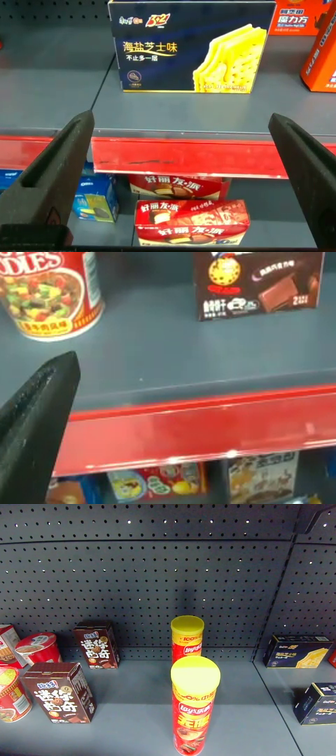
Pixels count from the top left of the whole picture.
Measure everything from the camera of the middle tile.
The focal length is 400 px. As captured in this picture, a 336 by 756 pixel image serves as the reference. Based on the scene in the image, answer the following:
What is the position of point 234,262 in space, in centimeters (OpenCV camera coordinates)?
(4.4, -7.7, 27.1)

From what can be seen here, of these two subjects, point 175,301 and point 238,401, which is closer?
point 238,401

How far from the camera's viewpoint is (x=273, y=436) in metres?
0.245

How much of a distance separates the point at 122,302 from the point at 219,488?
374 millimetres

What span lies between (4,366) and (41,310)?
1.84 inches

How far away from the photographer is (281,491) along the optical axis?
57.5cm

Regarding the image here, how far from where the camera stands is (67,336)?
305 millimetres

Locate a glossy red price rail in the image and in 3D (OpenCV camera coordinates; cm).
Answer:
[227, 430], at (3.6, 3.1, 24.3)

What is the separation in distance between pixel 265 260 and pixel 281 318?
0.045 meters

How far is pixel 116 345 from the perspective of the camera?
29.1 centimetres

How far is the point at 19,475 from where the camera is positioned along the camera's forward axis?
89 mm

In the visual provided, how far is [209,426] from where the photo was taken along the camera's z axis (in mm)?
243

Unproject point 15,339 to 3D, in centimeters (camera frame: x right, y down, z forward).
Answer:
(-11.3, -2.8, 31.2)

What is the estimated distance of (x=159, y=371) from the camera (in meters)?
0.264

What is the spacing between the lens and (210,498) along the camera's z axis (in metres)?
0.601
